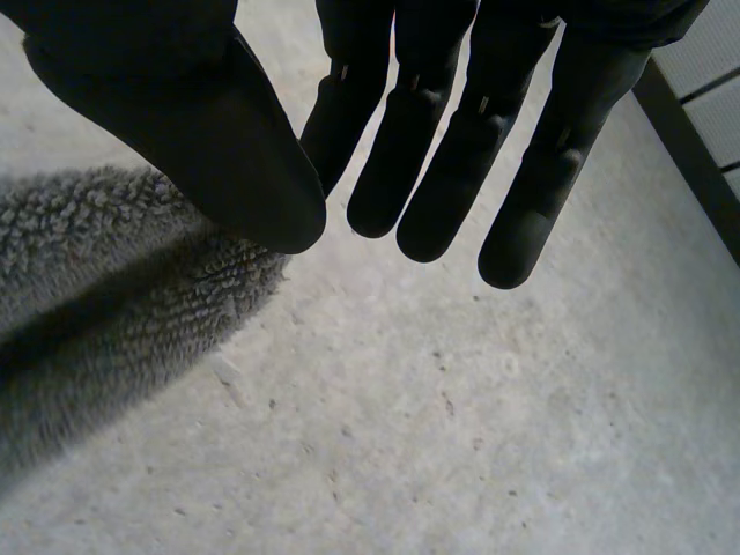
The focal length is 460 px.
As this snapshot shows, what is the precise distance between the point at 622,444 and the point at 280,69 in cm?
89.2

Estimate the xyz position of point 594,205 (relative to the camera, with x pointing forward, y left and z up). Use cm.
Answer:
(97.2, -49.1, 14.7)

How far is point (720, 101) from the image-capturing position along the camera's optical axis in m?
1.05

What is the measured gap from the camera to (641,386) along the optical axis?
0.90 meters

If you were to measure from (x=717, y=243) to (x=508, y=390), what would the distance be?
83.3cm

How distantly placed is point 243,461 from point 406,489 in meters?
0.23

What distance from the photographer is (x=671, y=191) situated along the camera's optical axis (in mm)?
1123

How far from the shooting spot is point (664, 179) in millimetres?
1122

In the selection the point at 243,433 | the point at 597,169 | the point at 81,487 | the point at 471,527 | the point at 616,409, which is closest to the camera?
the point at 81,487

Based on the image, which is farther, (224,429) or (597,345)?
(597,345)

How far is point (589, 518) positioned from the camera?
0.77 metres

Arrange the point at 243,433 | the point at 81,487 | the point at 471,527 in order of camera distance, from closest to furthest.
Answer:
the point at 81,487 → the point at 243,433 → the point at 471,527

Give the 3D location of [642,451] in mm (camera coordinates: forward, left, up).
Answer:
(861, -527, -339)

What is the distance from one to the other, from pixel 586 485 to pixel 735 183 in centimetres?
82.8

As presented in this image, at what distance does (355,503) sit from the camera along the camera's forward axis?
0.60 m

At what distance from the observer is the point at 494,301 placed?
2.580 feet

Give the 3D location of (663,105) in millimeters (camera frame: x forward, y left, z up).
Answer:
(1122, -739, 418)

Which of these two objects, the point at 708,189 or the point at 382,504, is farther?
the point at 708,189

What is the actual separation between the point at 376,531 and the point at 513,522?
0.24 m

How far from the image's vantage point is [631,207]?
1031 millimetres

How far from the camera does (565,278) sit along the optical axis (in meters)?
0.88

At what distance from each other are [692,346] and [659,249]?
0.23m

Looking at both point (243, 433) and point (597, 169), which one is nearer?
point (243, 433)
